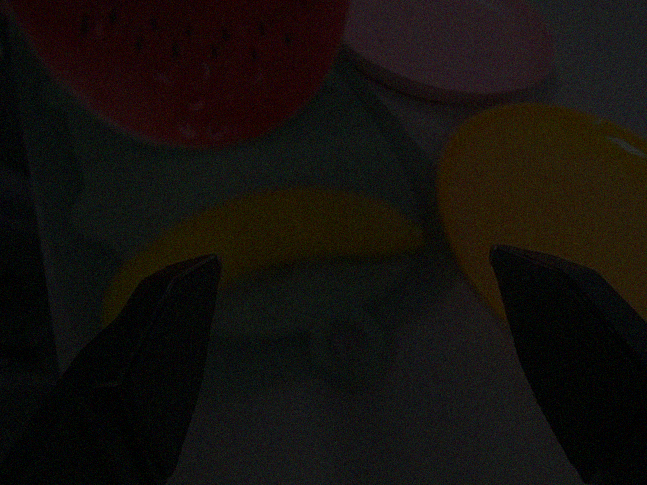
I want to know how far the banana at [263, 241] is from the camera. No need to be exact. 7in
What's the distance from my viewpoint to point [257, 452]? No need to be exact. 6in
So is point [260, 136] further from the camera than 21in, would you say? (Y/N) N
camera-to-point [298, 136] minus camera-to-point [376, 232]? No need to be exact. 2in
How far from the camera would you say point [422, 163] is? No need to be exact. 10in
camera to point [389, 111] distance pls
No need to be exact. 11in
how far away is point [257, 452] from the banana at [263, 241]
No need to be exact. 3in
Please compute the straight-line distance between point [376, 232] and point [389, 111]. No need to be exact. 5in
